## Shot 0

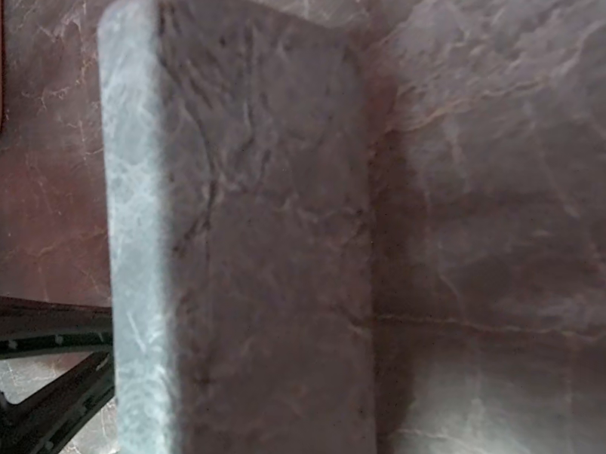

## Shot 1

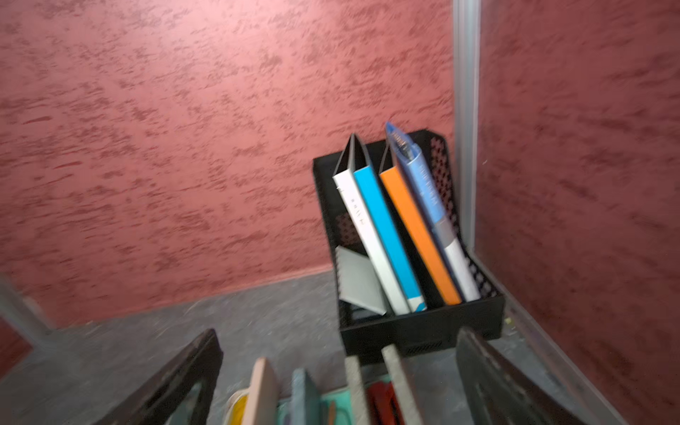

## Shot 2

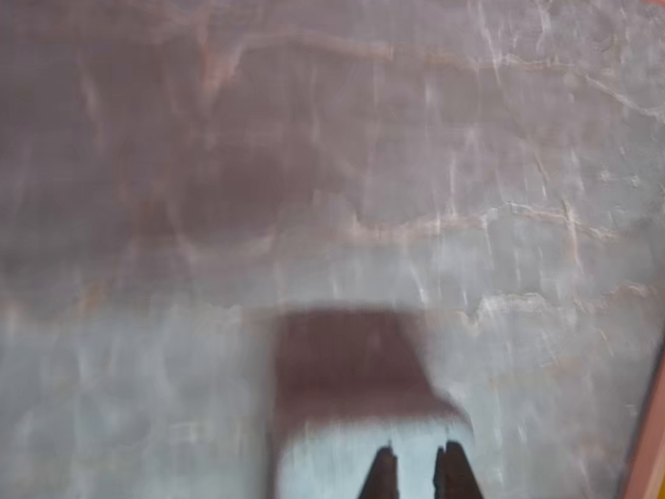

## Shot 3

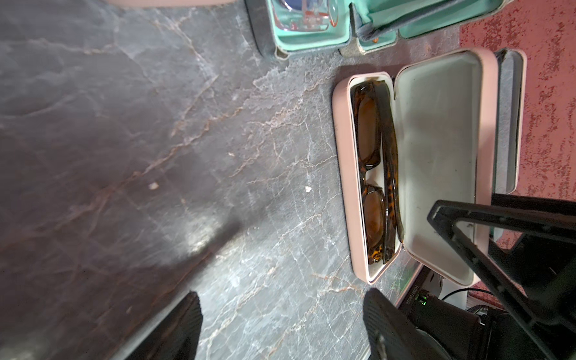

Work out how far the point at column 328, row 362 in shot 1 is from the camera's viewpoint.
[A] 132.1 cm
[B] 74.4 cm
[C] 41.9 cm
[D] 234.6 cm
C
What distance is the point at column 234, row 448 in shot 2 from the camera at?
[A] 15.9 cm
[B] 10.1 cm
A
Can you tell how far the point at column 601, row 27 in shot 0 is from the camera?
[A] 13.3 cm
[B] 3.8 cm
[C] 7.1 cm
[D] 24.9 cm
A
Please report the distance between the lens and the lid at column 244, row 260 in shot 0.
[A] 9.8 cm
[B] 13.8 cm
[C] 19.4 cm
A
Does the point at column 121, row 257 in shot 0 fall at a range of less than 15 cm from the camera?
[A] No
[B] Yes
B
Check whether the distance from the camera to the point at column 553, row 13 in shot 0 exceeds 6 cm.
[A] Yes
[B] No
A
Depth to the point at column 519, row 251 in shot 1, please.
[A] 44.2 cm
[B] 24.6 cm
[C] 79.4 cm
A
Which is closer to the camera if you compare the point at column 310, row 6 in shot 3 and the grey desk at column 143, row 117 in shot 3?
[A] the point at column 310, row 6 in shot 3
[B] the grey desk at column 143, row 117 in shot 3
B
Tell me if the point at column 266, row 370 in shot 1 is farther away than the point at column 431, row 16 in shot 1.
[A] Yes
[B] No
B
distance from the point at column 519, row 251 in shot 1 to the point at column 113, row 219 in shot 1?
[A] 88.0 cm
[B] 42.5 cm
A
